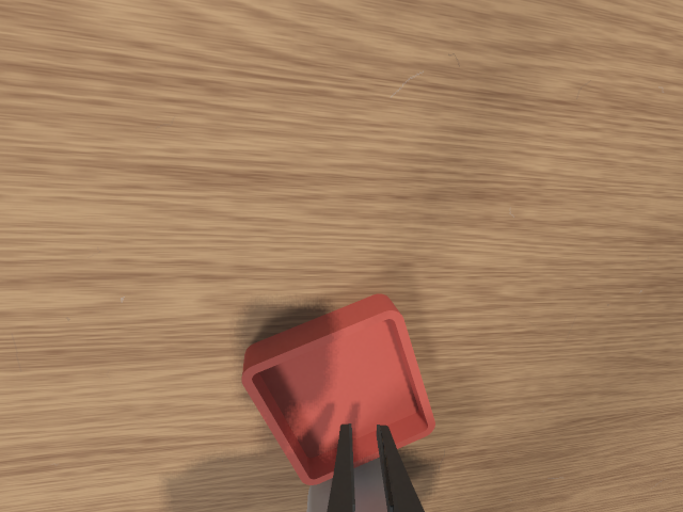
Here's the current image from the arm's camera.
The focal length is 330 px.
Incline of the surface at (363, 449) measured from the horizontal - 90°
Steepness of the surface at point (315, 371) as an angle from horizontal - 0°
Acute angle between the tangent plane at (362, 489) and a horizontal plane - 83°
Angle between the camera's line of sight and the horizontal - 67°
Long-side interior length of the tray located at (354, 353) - 2.8 inches
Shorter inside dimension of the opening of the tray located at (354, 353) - 2.5 inches
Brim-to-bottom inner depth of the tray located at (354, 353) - 0.5 inches
